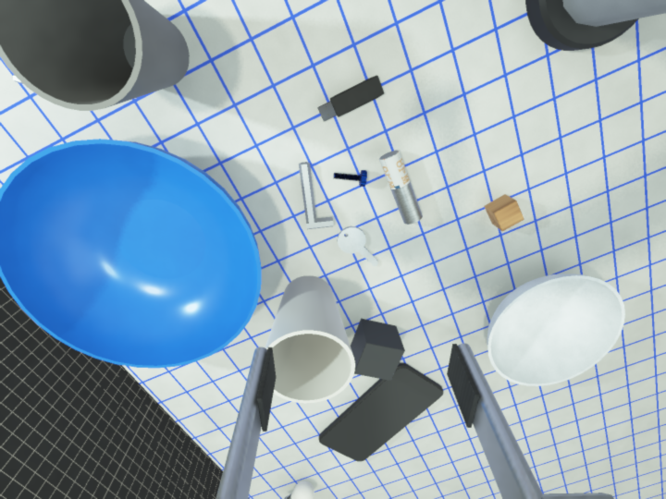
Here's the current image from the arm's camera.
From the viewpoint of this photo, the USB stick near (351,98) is 11 inches away.
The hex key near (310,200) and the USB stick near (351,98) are 4 inches apart.
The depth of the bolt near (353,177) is 12 inches.
